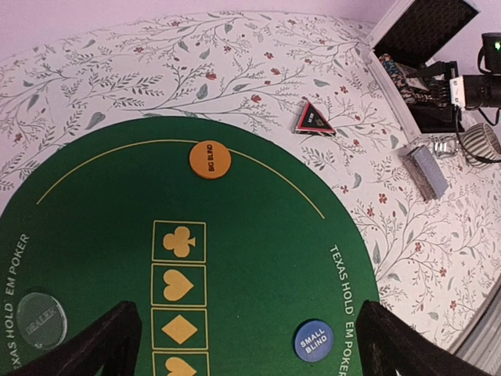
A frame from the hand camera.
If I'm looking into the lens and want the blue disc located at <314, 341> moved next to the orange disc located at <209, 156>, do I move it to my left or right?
right

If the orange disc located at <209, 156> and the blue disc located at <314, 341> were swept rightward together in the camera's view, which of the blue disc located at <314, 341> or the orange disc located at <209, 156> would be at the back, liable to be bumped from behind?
the orange disc

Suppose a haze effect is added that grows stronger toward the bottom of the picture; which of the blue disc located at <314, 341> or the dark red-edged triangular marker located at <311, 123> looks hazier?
the blue disc

